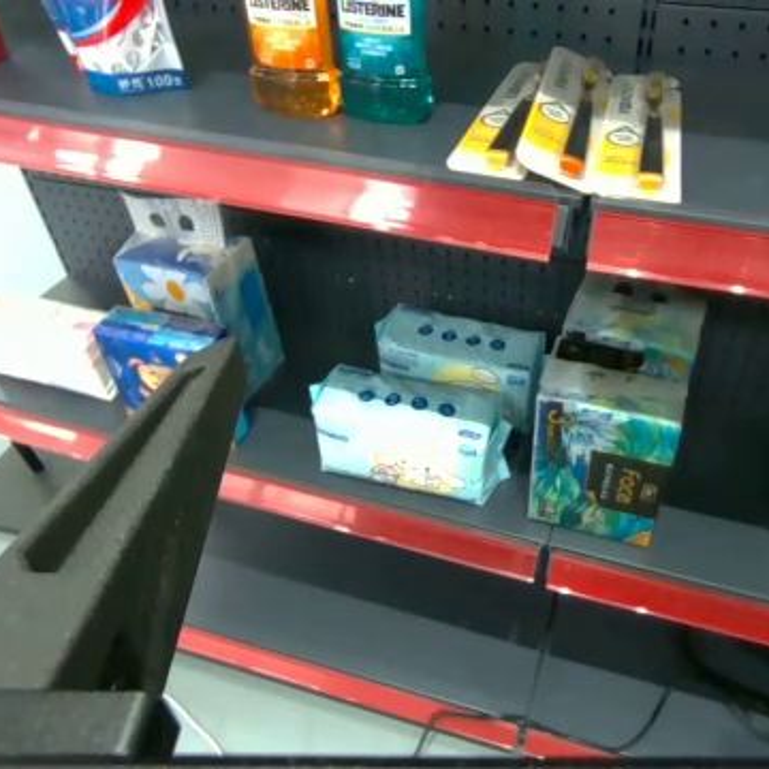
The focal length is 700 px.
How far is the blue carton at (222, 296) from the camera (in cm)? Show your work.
Actual size ≈ 20.3 cm
Edge pixels: (138, 233), (278, 338)
Size in the image = √((278 − 138)² + (338 − 233)²) = 175 px
Depth = focal length × actual size / size in the image = 700 × 20.3 / 175 = 81.2 cm
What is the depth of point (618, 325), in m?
0.705
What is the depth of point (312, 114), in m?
0.566
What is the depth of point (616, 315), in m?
0.721
